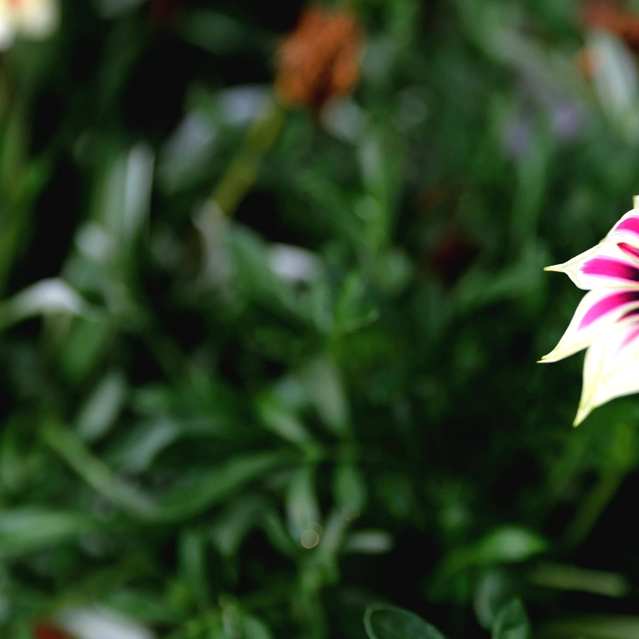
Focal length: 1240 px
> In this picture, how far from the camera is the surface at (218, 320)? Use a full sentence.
The surface at (218, 320) is at a depth of 424 mm.
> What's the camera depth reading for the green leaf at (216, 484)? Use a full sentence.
The distance between the lens and the green leaf at (216, 484) is 357 mm.
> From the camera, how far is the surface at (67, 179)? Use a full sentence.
In camera coordinates, the surface at (67, 179) has a depth of 470 mm.
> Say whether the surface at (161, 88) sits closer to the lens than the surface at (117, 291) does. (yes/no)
no
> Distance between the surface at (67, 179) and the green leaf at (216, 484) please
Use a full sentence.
Measured point to point, the surface at (67, 179) and the green leaf at (216, 484) are 173 mm apart.
